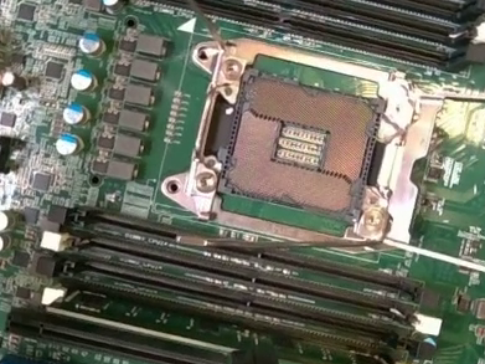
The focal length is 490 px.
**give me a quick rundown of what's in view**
Close-up of a green circuit board, with a big square socket in a metal frame around the middle. Long dark slots run above and below it. On the left there's a column of grey blocks, some round blue-and-white-topped capacitors and lots of small components.

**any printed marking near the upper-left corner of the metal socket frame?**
Yes, there's a solid white triangle printed on the green board there.

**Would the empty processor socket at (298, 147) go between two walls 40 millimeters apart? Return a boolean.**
false

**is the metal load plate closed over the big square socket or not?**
Not closed over it

